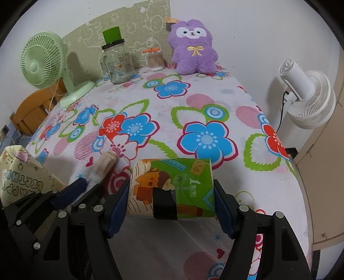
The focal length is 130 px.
Question: camera distance: the tissue pack at column 172, row 184 less than the surface at column 204, row 152? True or false?
Answer: true

Question: camera distance: the surface at column 71, row 133 less than the surface at column 268, row 184? True or false?
Answer: false

Question: camera distance: the surface at column 130, row 158 less than the surface at column 229, row 62? True or false?
Answer: true

Question: camera distance: the surface at column 281, row 134 less than the surface at column 120, row 159? True or false?
Answer: false

Question: Distance, the tissue pack at column 172, row 184 to the surface at column 268, row 184? (Unit: centimeters)
Answer: ~11.6 cm

